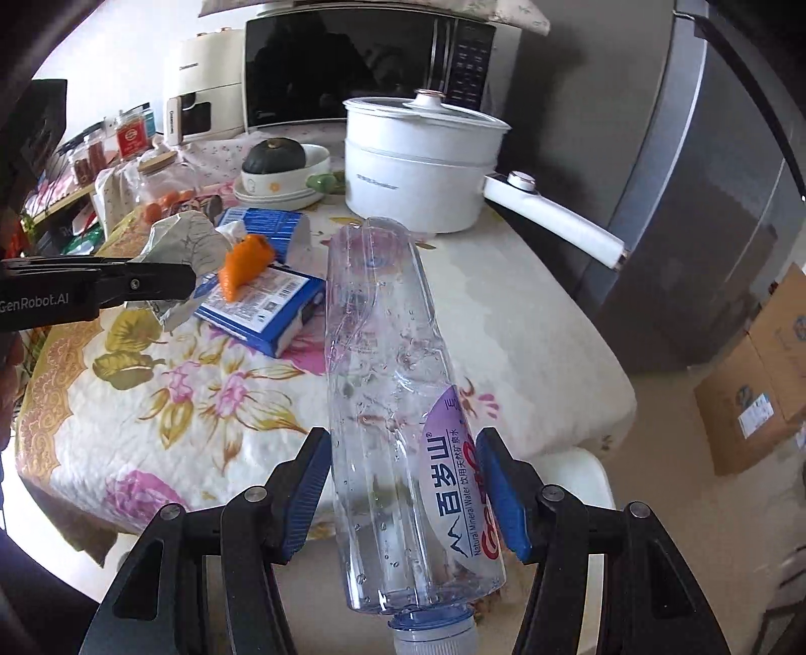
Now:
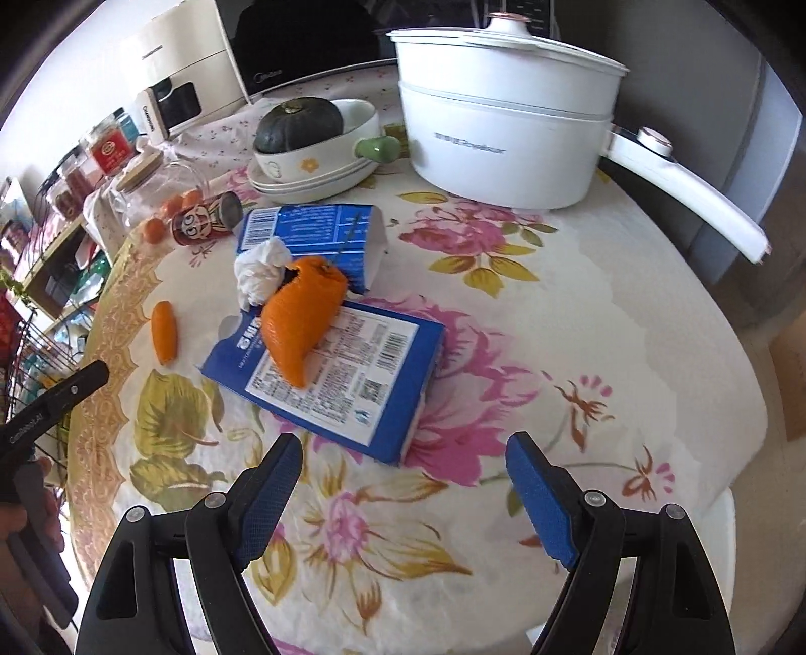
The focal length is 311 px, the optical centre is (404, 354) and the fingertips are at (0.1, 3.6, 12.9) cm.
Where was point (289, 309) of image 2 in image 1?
[235, 257]
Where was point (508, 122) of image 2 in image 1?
[401, 168]
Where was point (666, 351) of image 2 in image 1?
[506, 326]
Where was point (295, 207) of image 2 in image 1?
[257, 210]
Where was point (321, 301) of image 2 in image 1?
[256, 258]
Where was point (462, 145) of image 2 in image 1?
[372, 183]
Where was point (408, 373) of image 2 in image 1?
[294, 301]
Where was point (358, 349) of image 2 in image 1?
[270, 287]
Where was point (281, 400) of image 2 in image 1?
[218, 309]
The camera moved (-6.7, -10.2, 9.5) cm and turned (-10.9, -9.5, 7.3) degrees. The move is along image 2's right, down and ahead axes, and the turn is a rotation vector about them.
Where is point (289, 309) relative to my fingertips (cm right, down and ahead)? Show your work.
In image 1: (235, 257)
Lens distortion: too large to triangulate
Estimated depth ≈ 16.9 cm
Right of the camera ≈ -6.7 cm
Down from the camera ≈ -2.6 cm
Offset = (right, down, depth) - fingertips = (-6.7, -2.6, 16.9) - (0.1, 3.6, 12.9) = (-6.8, -6.2, 4.0) cm
If I closed now, would that point be between the fingertips? no
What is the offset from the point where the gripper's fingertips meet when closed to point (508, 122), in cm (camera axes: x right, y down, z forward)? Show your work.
In image 1: (401, 168)
Lens distortion: too large to triangulate
Estimated depth ≈ 18.2 cm
Right of the camera ≈ 8.1 cm
Down from the camera ≈ -18.1 cm
Offset = (right, down, depth) - fingertips = (8.1, -18.1, 18.2) - (0.1, 3.6, 12.9) = (8.0, -21.7, 5.3) cm
If I closed now, would that point be between the fingertips? no
